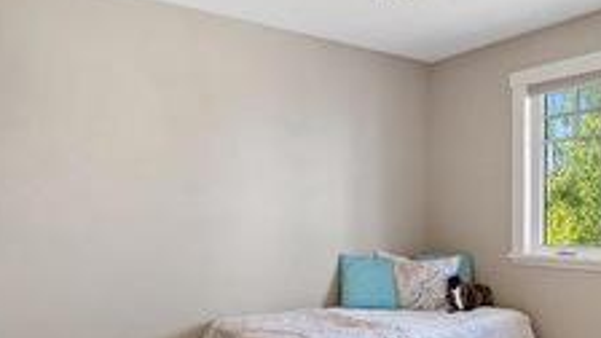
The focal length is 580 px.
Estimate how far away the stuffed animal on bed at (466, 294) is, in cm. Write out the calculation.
Edge pixels: (445, 294), (493, 294)
True size ≈ 32.3 cm
Size in the image = 493 − 445 = 48 px
Depth = focal length × true size ÷ size in the image = 580 × 32.3 ÷ 48 = 390.3 cm
